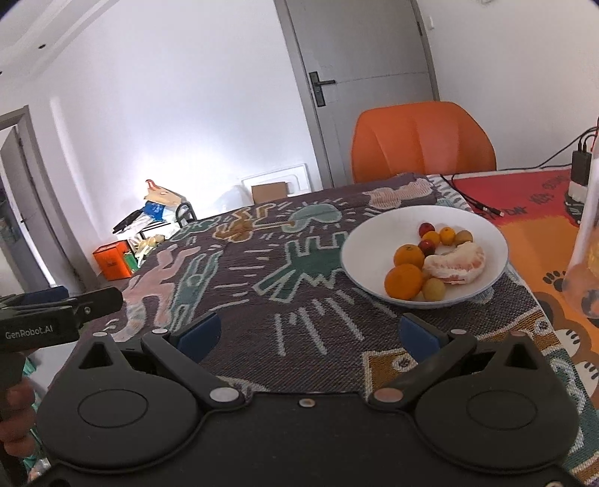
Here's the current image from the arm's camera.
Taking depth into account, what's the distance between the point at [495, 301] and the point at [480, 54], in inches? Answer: about 47.5 inches
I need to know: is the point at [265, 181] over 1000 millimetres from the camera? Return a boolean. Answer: true
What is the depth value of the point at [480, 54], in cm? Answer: about 81.6 centimetres
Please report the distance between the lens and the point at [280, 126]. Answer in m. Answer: about 1.672 metres
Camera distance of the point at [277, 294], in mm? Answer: about 357 millimetres
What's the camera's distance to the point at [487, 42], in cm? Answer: about 72.8 centimetres
